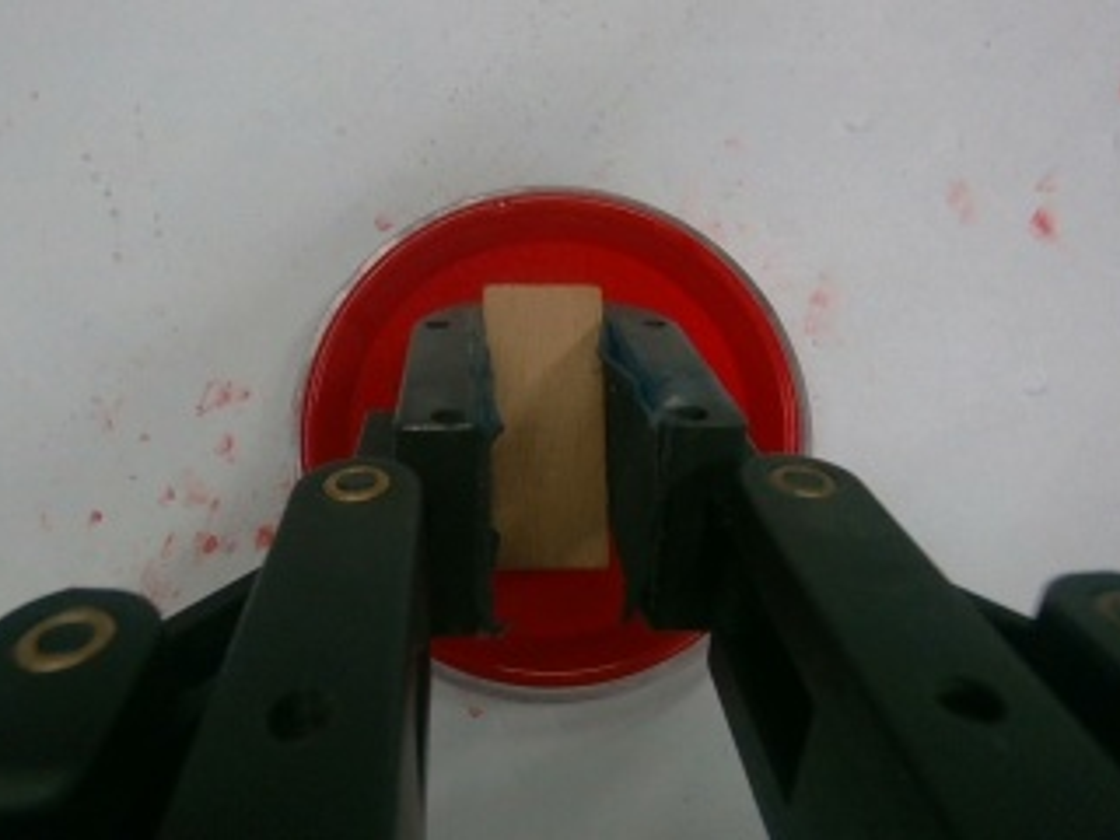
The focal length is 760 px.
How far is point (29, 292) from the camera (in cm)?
13.7
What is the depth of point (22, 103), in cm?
14.3
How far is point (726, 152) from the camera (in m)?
0.135
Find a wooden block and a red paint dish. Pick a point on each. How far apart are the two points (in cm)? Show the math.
Wooden block: at (544, 320), depth ≈ 10.5 cm
Red paint dish: at (540, 236), depth ≈ 12.1 cm
Gap across the image ≈ 1.6 cm
Depth gap = 12.1 - 10.5 = 1.6 cm
Straight-line distance = √(gap across the image² + depth gap²) = √(1.6² + 1.6²) = 2.3 cm
